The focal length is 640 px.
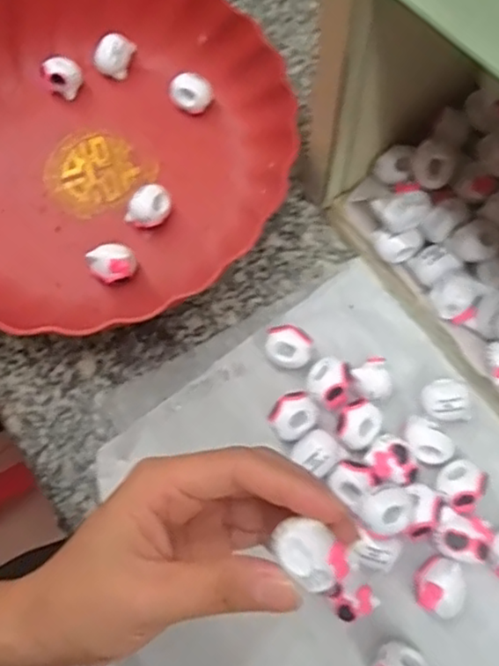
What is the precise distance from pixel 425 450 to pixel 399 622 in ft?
0.262

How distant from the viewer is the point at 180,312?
370 mm

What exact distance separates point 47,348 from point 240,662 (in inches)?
7.49

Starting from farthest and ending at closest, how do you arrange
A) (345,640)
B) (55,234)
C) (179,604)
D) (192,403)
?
(55,234)
(192,403)
(345,640)
(179,604)

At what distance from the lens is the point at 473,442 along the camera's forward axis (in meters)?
0.339

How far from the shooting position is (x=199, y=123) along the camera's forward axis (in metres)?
0.416

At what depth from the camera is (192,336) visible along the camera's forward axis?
36.6 centimetres

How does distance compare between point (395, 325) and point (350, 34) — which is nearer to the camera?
point (350, 34)

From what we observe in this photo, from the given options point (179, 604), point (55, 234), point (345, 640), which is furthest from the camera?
point (55, 234)

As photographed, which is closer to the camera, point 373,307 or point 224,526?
point 224,526

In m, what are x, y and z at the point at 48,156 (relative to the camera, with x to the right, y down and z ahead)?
(-0.130, -0.115, 0.407)

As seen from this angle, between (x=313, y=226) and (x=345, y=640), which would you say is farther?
(x=313, y=226)

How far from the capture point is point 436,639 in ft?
1.013

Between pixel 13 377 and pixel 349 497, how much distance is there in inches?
7.66

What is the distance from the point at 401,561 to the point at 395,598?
0.055ft

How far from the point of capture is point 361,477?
31.5 centimetres

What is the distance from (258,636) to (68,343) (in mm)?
183

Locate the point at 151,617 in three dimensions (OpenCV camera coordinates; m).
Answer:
(-0.033, 0.094, 0.221)

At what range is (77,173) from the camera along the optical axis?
0.403 meters

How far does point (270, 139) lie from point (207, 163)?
47 mm

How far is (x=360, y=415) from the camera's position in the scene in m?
0.325

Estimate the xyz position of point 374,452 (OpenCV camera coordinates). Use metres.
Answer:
(0.061, 0.058, 0.319)

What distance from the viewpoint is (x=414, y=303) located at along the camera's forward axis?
0.351 metres
